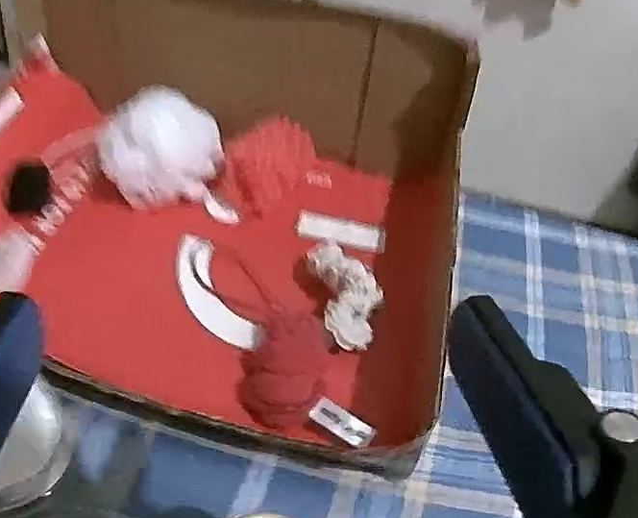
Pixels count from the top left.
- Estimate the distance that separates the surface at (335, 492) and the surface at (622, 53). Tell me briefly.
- Just about 122.8 cm.
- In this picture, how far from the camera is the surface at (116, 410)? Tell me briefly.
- Depth: 31.6 cm.
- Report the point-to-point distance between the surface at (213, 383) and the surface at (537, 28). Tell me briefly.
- Roughly 114.8 cm.
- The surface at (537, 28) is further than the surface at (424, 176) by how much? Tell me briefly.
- The gap is 70.5 cm.
